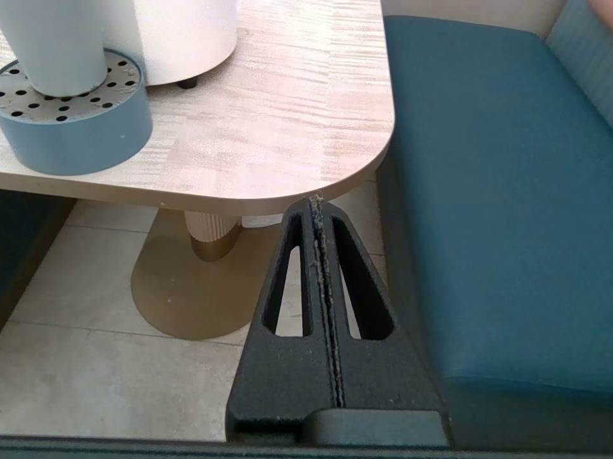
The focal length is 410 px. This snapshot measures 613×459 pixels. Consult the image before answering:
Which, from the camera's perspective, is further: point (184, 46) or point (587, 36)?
point (587, 36)

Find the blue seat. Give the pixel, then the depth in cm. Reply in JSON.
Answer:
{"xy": [504, 222], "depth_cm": 72.9}

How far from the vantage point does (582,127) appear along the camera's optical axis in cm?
93.0

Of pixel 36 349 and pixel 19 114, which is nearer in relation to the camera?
pixel 19 114

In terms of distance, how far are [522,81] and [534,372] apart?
0.763 metres

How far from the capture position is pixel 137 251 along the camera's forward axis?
1104mm

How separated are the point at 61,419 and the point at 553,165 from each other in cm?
111.4

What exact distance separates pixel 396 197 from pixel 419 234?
6.82 inches

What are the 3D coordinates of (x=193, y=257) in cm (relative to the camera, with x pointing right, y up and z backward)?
(-30.7, -7.5, -110.4)

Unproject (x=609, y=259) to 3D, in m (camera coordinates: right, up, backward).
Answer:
(0.481, -0.048, -0.693)

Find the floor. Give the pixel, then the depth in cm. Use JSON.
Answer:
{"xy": [88, 357], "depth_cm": 90.6}

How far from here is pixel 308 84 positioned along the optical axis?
39.3 cm

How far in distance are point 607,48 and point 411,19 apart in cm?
49.6

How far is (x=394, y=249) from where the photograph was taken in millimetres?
882

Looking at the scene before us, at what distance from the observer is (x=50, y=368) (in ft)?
2.898

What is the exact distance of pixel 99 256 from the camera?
1082 mm

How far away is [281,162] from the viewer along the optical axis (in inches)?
12.86

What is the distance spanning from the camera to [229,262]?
1.099 metres

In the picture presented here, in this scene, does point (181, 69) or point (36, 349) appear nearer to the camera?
point (181, 69)
